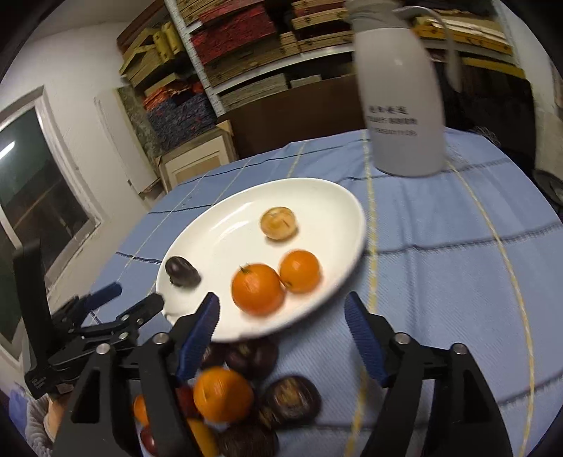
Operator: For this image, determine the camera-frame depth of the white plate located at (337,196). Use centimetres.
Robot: Close to 25.7 cm.
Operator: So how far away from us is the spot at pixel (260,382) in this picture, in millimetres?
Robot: Somewhere near 149 mm.
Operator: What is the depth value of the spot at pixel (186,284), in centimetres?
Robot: Looks like 24.5 cm.
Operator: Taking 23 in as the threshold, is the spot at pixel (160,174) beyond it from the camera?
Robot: Yes
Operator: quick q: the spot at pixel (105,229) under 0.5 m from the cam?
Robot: No
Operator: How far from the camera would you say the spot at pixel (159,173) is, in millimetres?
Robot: Looks like 1350 mm.
